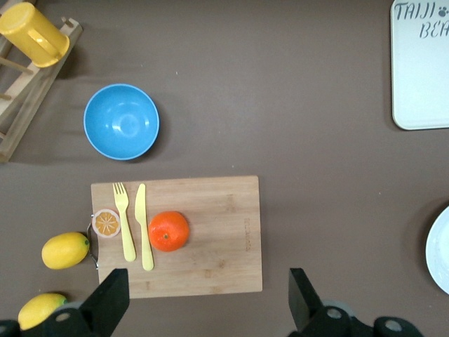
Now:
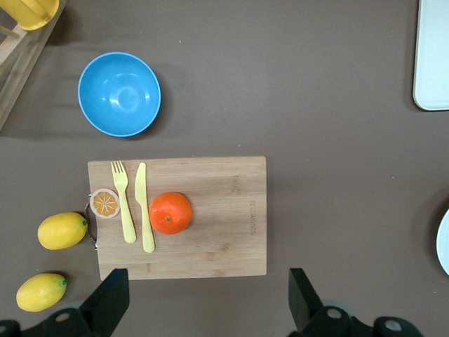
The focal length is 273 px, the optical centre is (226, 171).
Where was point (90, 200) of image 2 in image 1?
[93, 220]
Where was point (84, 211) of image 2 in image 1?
[86, 231]
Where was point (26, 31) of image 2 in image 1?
[39, 68]
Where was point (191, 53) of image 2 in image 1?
[187, 83]
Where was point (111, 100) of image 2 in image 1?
[114, 126]
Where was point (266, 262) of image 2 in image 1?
[262, 278]
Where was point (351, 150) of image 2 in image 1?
[339, 168]
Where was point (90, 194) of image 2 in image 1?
[93, 214]
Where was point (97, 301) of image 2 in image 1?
on the gripper
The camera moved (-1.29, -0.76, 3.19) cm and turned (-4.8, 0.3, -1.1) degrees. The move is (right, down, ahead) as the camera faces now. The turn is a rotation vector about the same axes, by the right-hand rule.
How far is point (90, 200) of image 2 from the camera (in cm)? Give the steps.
In image 1: (93, 220)
Lens distortion: small
With the camera's turn undone = (93, 220) rotated by (4.8, -0.3, 1.1) degrees = (92, 194)
Shift in y = 194 - 200 = -6 px, too small to triangulate
Depth: about 50.6 cm
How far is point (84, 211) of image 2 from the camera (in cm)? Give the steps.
In image 1: (86, 231)
Lens distortion: small
With the camera's turn undone = (86, 231) rotated by (4.8, -0.3, 1.1) degrees = (85, 205)
Shift in y = 205 - 211 = -6 px, too small to triangulate
Depth: about 52.6 cm
